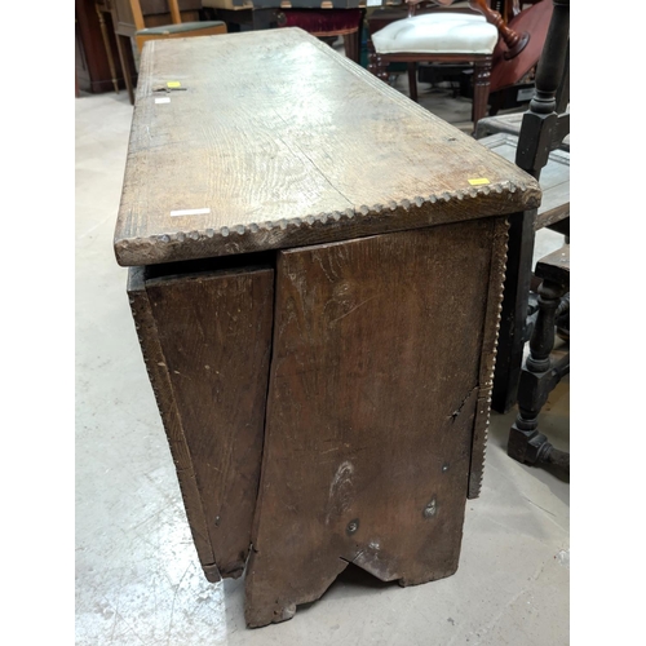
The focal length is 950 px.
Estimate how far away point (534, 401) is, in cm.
132.4
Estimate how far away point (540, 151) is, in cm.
123.7
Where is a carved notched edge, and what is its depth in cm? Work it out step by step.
Pixel: (321, 224)
Endpoints: (119, 255), (538, 193)
Span in the image = √((538 - 119)² + (255 - 193)²) = 424 px
True span ≈ 39.8 cm
Distance from the camera = focal length · true span / span in the image = 950 · 39.8 / 424 = 89.2 cm
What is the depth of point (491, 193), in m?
0.931
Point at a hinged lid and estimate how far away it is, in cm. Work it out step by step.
Pixel: (290, 153)
Endpoints: (131, 141), (534, 180)
Span in the image = √((534 - 131)² + (180 - 141)²) = 405 px
True span ≈ 44.2 cm
Distance from the camera = focal length · true span / span in the image = 950 · 44.2 / 405 = 103.7 cm
